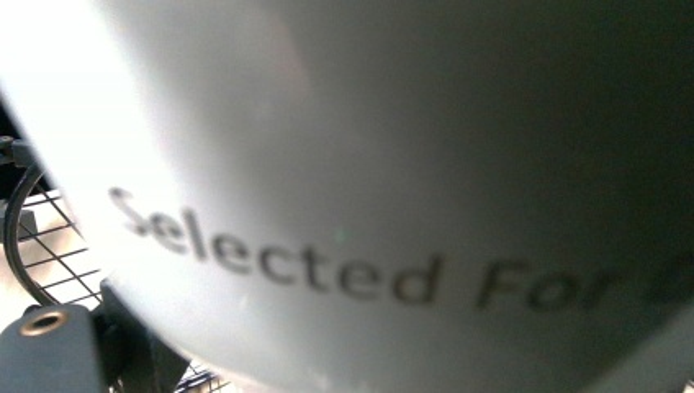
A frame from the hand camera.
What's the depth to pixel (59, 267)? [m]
Estimated at 0.302 m.
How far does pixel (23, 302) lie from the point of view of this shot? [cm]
27.3 cm.
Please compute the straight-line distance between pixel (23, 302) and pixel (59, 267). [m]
I get 0.036 m.
